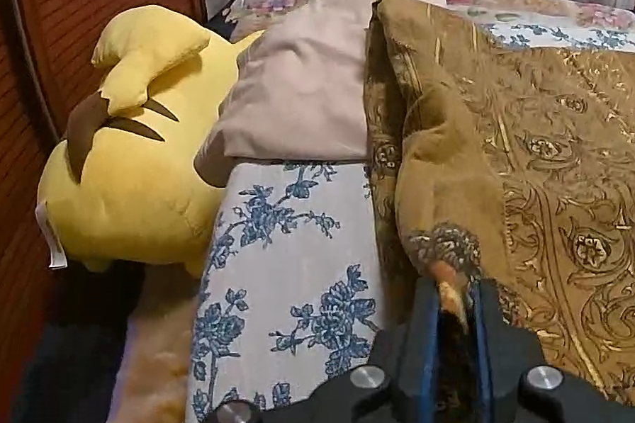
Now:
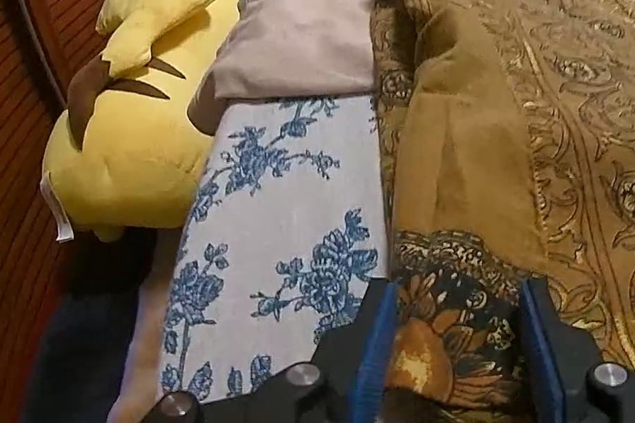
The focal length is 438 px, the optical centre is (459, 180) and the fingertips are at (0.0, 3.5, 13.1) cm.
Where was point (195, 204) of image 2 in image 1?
[213, 253]
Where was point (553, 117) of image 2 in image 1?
[522, 182]
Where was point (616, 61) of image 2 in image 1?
[576, 137]
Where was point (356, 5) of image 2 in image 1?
[350, 75]
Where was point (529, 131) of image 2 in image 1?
[502, 190]
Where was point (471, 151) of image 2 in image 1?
[453, 214]
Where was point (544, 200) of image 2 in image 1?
[512, 240]
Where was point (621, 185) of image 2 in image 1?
[576, 236]
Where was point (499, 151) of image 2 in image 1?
[475, 218]
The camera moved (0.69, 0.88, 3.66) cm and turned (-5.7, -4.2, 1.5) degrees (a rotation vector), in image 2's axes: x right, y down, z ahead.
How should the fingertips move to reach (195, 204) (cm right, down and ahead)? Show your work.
In image 1: (213, 253)
Lens distortion: noticeable, but triangulation still works here
Without the rotation = (213, 253) rotated by (5.7, 4.2, -1.5) degrees = (258, 213)
Shift in x = 258 - 195 = 63 px
Pixels from centre = 258 - 459 = -201 px
Depth = (focal length * move right - pixels from centre * move ahead) / shift = (438 * 0.69 - (-201) * 3.66) / 63 = (302.22 - (-735.66)) / 63 = 1037.88 / 63 = 16.5 cm
Right of the camera ~ -11.5 cm
Down from the camera ~ 1.1 cm
From the fingertips = (right, down, depth) - fingertips = (-11.5, 1.1, 16.5) - (0.0, 3.5, 13.1) = (-11.5, -2.4, 3.4) cm
Would the fingertips close on that exact spot? no
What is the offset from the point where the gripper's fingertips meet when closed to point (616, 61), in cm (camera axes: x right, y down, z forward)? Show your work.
In image 1: (576, 137)
Lens distortion: too large to triangulate
Depth ~ 21.3 cm
Right of the camera ~ 8.2 cm
Down from the camera ~ -6.2 cm
From the fingertips = (right, down, depth) - fingertips = (8.2, -6.2, 21.3) - (0.0, 3.5, 13.1) = (8.2, -9.7, 8.2) cm
Would the fingertips close on that exact spot? no
